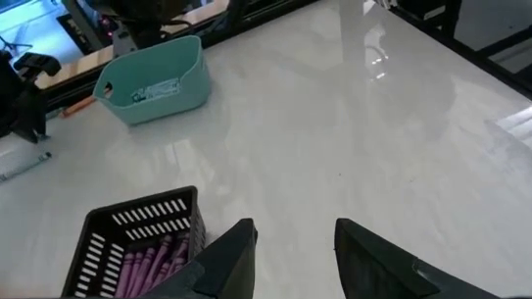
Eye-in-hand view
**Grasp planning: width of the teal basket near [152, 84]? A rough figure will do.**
About 16 cm

